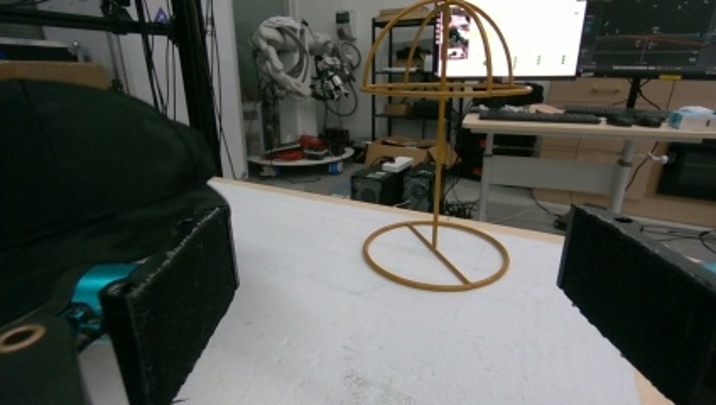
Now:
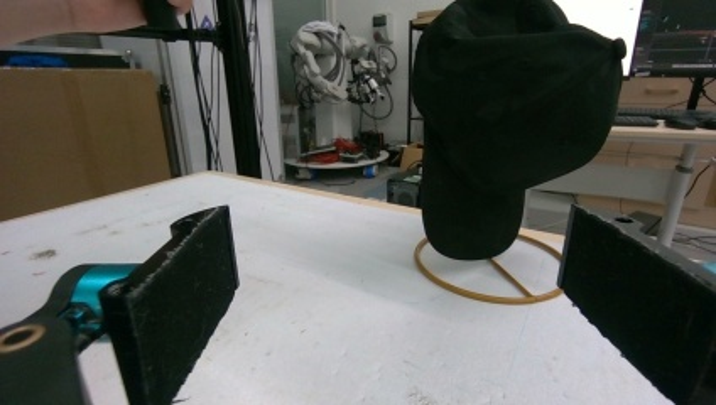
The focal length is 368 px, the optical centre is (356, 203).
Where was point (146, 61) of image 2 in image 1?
[95, 54]
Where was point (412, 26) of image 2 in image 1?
[375, 23]
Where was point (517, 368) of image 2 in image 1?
[447, 348]
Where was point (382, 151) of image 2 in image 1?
[347, 147]
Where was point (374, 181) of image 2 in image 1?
[339, 178]
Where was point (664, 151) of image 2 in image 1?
[608, 146]
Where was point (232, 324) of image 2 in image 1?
hidden
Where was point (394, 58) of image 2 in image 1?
[357, 55]
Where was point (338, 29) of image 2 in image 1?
[301, 25]
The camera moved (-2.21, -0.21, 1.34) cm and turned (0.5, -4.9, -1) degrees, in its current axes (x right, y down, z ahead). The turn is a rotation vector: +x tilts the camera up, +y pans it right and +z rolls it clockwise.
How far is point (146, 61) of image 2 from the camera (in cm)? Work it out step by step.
In image 1: (95, 54)
Lens distortion: small
Without the rotation = (95, 54) rotated by (-0.5, 4.9, 1) degrees = (143, 62)
Disparity in x = 143 - 146 = -3 px, too small to triangulate
Depth ~ 167.5 cm
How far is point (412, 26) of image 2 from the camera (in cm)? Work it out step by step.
In image 1: (375, 23)
Lens distortion: small
Without the rotation = (375, 23) rotated by (-0.5, 4.9, 1) degrees = (410, 26)
Disparity in x = 410 - 412 = -2 px, too small to triangulate
Depth ~ 295.6 cm
